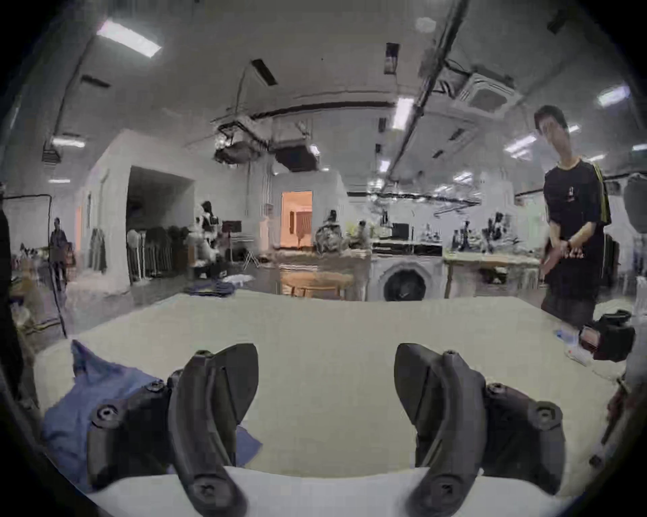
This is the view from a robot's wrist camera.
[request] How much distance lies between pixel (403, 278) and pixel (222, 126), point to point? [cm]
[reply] Close to 521.1 cm.
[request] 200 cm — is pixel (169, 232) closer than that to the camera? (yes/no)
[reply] No
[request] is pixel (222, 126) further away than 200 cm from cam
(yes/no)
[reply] Yes
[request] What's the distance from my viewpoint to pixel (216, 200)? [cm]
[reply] About 481.5 cm.
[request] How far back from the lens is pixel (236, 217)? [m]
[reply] Close to 5.733 m.
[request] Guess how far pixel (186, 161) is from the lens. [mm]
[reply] Looks like 3585 mm.
